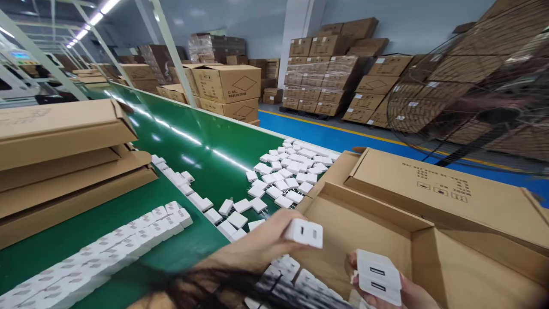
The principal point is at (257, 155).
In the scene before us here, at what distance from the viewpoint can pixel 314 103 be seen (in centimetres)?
237.7

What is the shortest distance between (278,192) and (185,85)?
1278mm

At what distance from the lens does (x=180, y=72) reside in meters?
1.023

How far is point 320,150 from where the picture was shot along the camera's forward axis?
64.9 cm

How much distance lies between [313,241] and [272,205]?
0.255 m

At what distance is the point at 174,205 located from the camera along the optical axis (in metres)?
0.331

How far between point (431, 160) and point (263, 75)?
4316 millimetres

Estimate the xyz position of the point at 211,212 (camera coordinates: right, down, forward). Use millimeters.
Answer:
(-133, 219, 394)

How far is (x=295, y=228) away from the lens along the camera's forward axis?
0.637ft

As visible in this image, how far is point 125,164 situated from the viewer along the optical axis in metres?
0.367

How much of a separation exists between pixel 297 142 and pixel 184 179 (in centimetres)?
56.0

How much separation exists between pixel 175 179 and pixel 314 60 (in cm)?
270.9

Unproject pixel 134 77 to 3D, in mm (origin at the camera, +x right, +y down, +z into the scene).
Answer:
(-2007, -1682, 2229)

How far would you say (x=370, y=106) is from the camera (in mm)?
1982

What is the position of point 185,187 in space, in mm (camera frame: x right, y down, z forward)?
(-251, 149, 481)

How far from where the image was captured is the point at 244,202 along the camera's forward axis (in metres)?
0.421

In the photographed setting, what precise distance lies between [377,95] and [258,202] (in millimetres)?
2501

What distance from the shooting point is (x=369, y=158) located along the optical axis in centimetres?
51.4
